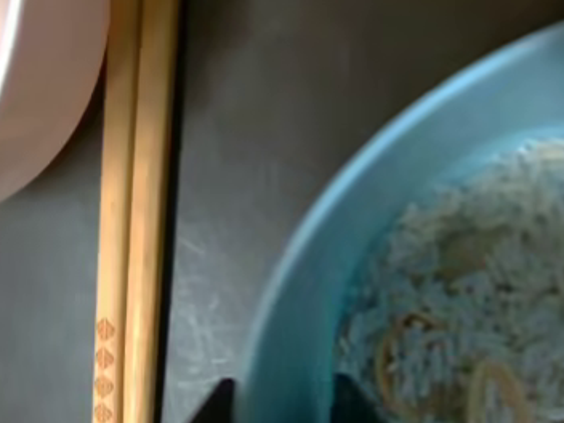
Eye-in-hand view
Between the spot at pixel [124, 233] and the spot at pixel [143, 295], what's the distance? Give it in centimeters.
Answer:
1.6 cm
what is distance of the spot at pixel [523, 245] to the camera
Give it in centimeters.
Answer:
9.4 cm
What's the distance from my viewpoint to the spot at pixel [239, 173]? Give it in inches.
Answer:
4.7 in
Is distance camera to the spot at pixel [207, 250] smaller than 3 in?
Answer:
nope
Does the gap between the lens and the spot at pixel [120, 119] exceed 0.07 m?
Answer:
yep
